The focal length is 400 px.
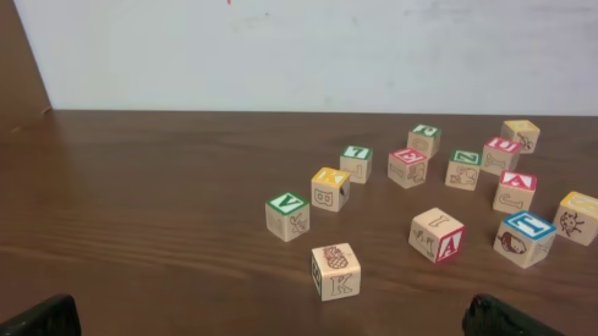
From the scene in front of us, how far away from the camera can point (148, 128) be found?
0.59 metres

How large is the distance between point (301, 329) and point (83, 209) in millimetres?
279

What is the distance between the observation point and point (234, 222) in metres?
0.39

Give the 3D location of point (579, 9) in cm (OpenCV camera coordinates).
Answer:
(34.7, -19.8, 52.4)

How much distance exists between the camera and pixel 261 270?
0.33 metres

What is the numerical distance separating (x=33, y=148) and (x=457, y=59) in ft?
2.02

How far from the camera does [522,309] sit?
0.30 metres

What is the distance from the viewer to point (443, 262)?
1.116 ft

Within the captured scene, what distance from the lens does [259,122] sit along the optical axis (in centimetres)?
59.6

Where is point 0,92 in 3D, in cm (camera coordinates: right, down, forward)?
(-47.0, -12.0, 58.9)

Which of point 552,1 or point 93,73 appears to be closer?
point 552,1

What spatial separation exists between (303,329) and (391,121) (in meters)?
0.38

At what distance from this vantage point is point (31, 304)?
0.30 meters

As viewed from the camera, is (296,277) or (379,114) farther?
(379,114)

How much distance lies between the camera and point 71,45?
62.5 cm

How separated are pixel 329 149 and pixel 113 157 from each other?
0.948 feet

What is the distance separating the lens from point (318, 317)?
292 millimetres

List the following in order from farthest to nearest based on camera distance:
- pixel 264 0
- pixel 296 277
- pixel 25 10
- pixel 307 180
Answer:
pixel 25 10 → pixel 264 0 → pixel 307 180 → pixel 296 277

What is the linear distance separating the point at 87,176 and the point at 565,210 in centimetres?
50.6

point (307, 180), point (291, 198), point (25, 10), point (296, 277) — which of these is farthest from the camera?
point (25, 10)

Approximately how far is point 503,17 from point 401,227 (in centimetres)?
34.0

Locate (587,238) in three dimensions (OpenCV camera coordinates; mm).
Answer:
(242, 60, 351)

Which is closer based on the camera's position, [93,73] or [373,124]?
[373,124]
